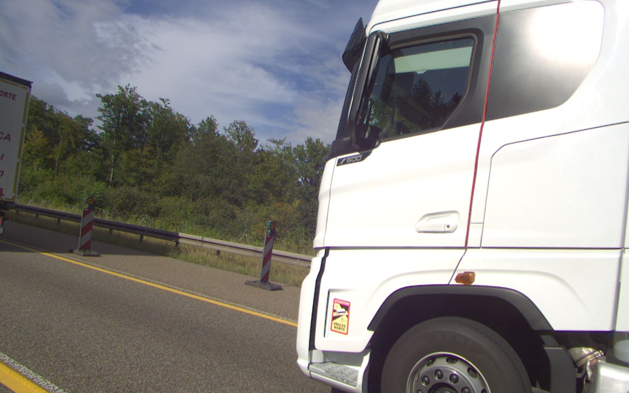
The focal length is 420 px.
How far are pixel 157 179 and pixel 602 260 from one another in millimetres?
78350

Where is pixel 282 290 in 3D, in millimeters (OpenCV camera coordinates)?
(-709, 2063, 9403)

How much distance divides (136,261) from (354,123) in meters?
9.83

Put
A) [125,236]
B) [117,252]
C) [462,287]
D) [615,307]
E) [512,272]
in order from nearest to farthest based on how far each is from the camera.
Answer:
[615,307] → [512,272] → [462,287] → [117,252] → [125,236]

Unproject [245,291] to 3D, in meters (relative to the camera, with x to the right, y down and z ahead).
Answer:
(-1.46, 1.94, 8.84)

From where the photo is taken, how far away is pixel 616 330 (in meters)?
2.15

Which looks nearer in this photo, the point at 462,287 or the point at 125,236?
the point at 462,287

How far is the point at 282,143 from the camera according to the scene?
48.5 m

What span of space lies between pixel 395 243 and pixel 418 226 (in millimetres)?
214

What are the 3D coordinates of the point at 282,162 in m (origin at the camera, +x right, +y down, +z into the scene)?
(-3.67, -3.84, 49.96)

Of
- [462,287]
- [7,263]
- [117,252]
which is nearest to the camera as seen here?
[462,287]

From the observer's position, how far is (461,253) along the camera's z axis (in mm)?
2737

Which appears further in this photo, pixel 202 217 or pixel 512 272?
pixel 202 217

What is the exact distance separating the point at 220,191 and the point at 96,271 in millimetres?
62431

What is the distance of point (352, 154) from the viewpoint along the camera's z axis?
317cm

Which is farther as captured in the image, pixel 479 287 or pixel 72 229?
pixel 72 229

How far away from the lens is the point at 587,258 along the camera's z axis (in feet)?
7.58

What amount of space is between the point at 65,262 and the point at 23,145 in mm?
2936

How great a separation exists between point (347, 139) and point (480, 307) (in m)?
1.61

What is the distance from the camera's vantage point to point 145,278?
8.82 metres

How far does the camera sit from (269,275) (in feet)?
32.0

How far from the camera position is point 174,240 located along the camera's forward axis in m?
13.8

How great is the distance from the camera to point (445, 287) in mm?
2712
